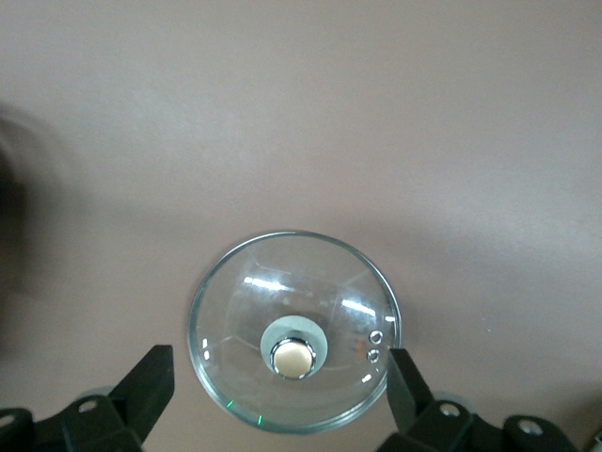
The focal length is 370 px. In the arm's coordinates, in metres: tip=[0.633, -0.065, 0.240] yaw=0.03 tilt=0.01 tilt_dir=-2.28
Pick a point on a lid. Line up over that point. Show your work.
Lid: pixel (283, 283)
Going straight down, the gripper lands at: (297, 264)
Offset right in the picture ≈ -0.016 m
Offset up in the picture ≈ -0.022 m
Picture right, in the arm's axes = (cos(yaw), sin(yaw)) = (cos(0.03), sin(0.03)) = (1.000, 0.030)
Picture up, in the arm's axes = (-sin(yaw), cos(yaw)) = (-0.030, 1.000)
Move = offset right × picture right + offset up × picture up = -0.016 × (1.000, 0.030) + (-0.022) × (-0.030, 1.000) = (-0.015, -0.022) m
New position = tip + move = (0.633, -0.065) + (-0.015, -0.022) = (0.618, -0.087) m
Length of the move = √((-0.015)² + (-0.022)²) = 0.027 m
Lined up to begin with (within 0.02 m)? 0.027 ≥ 0.02, so no
